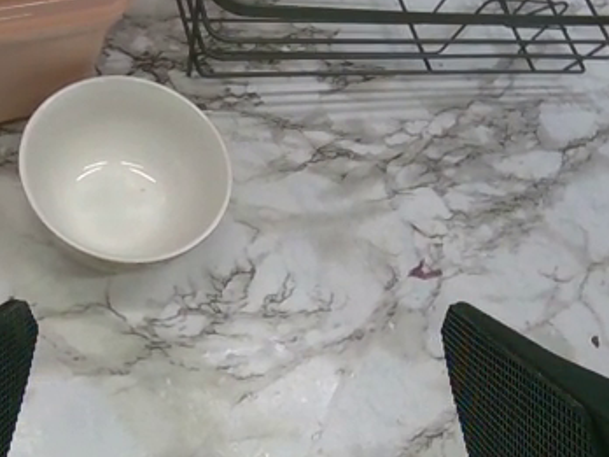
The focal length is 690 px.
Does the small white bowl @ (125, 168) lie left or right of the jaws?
left
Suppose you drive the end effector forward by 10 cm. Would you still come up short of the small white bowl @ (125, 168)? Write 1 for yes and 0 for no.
1
